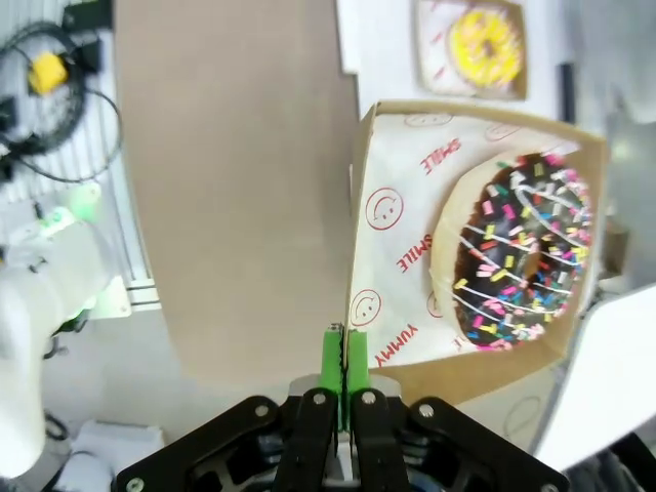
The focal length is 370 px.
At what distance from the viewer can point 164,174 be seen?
394 mm

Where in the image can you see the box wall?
(360, 176)

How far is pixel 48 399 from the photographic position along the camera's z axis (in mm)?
1503

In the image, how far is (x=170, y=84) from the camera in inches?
14.07

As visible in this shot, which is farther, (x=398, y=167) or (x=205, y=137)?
(x=205, y=137)

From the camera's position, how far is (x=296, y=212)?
1.428 ft

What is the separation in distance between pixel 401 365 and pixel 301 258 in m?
0.291

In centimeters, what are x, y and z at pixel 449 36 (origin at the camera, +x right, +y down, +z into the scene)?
(14.0, -25.4, 36.6)

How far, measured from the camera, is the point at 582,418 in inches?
29.32

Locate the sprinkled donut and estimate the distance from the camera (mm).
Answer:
(518, 251), 144 mm

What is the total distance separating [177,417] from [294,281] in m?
1.553

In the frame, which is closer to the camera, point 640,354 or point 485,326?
point 485,326

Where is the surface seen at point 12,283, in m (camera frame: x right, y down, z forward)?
(-0.384, 0.034, 0.333)

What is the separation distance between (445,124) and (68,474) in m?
2.006

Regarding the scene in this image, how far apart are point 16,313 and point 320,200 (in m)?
0.390

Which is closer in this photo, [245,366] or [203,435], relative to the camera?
[203,435]

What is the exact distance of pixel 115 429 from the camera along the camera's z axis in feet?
5.201

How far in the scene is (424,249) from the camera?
0.520 feet

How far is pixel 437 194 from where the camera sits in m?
0.150
